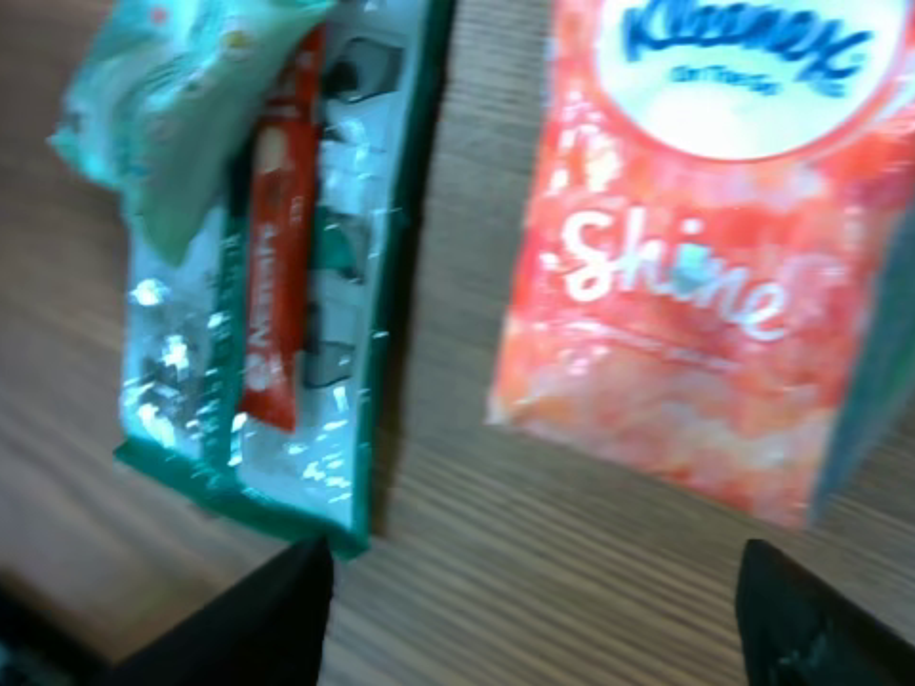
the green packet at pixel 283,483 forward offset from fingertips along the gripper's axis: 0.140 m
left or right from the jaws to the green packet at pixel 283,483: left
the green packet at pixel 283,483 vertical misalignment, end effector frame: down 0.092 m
